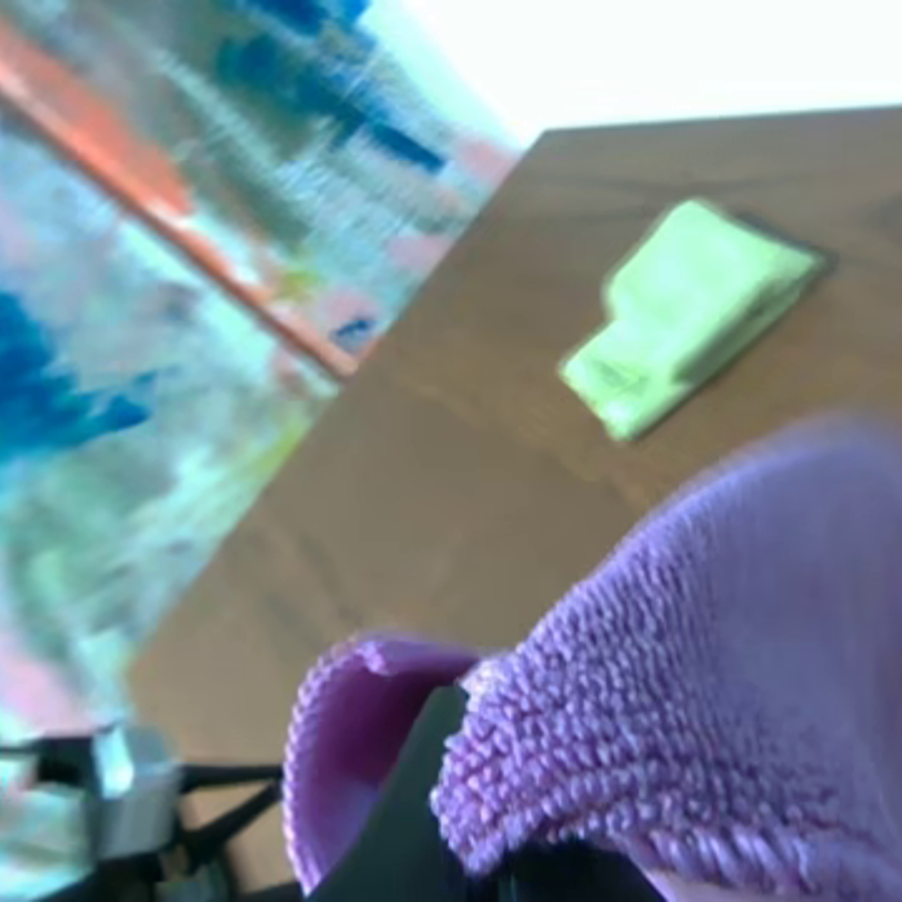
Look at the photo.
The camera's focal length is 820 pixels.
the green cloth @ [710, 279] real width: 165 millimetres
